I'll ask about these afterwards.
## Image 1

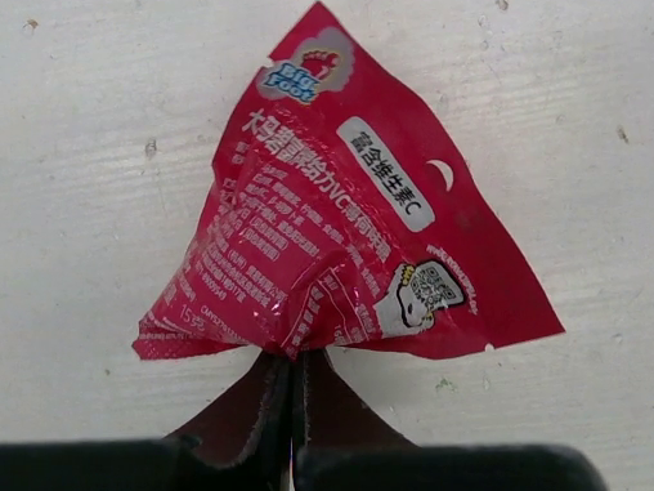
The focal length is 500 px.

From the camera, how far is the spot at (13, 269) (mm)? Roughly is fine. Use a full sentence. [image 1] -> The camera is separated from the spot at (13, 269) by 150 millimeters.
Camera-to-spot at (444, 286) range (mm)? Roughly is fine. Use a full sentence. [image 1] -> The distance from the camera to the spot at (444, 286) is 122 millimeters.
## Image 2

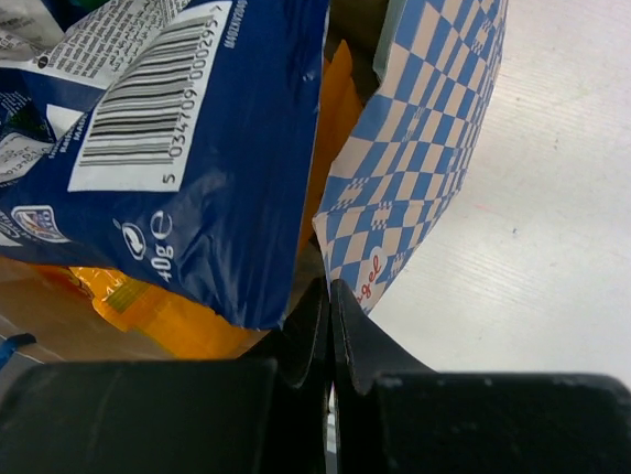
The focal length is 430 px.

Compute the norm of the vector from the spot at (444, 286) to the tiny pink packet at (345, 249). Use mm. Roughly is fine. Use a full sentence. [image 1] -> The Euclidean distance from the spot at (444, 286) to the tiny pink packet at (345, 249) measures 26 millimeters.
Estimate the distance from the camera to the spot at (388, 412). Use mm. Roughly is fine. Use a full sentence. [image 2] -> The camera sees the spot at (388, 412) at a depth of 32 millimeters.
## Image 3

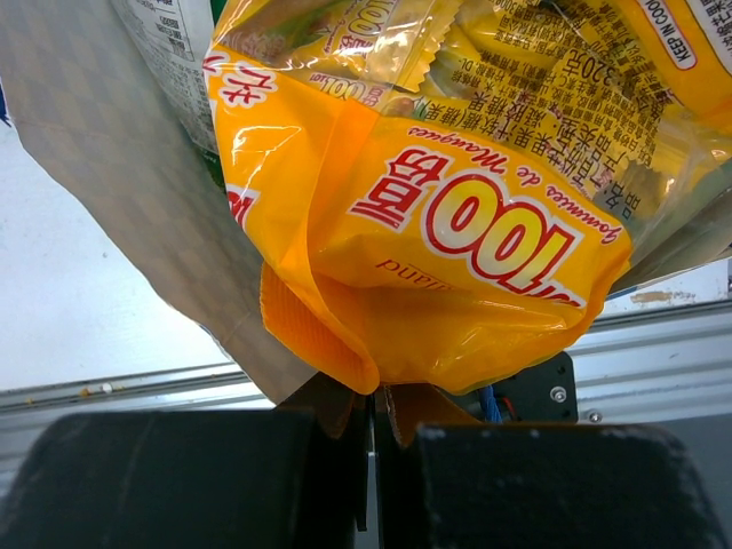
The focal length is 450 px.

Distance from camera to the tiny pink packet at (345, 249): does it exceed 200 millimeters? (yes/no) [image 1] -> No.
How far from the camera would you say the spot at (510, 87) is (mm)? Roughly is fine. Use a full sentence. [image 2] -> Along the camera's viewing axis, the spot at (510, 87) is 330 millimeters out.
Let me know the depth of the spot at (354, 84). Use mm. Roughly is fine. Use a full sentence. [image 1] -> From where the picture was taken, the spot at (354, 84) is about 123 millimeters away.
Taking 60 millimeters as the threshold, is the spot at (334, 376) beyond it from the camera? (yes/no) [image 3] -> Yes.
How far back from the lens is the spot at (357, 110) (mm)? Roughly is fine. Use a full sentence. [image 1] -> By my estimate, the spot at (357, 110) is 121 millimeters from the camera.
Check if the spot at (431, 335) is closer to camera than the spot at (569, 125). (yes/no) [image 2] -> No.
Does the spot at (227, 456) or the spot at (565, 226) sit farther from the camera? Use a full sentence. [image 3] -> Out of the spot at (227, 456) and the spot at (565, 226), the one further from the camera is the spot at (565, 226).
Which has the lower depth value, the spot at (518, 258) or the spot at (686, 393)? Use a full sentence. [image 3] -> Of the two, the spot at (518, 258) and the spot at (686, 393), the one nearest the camera is the spot at (518, 258).
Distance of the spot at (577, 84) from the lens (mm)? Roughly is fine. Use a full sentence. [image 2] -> Relative to the camera, the spot at (577, 84) sits at a depth of 319 millimeters.
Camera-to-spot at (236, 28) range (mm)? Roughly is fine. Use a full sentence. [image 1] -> The z-distance from the camera to the spot at (236, 28) is 136 millimeters.
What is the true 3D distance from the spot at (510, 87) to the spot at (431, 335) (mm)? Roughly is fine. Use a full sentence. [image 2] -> The direct distance between the spot at (510, 87) and the spot at (431, 335) works out to 221 millimeters.
